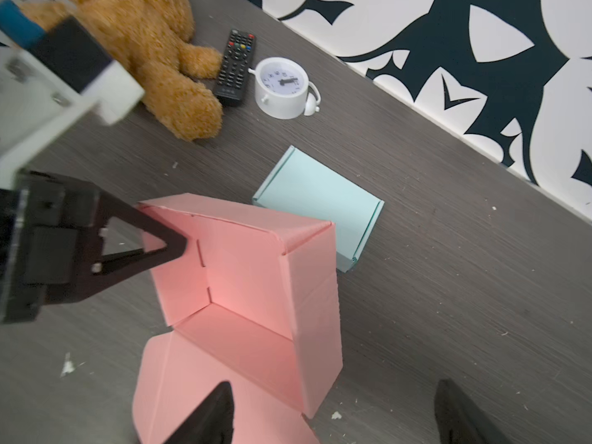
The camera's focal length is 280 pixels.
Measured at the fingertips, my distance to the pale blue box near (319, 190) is 12.2 inches.
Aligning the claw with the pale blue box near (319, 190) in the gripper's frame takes 0.8 inches left and 1.3 inches down.
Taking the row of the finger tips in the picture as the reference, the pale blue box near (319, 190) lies above it.
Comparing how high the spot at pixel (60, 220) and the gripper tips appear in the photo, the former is higher.
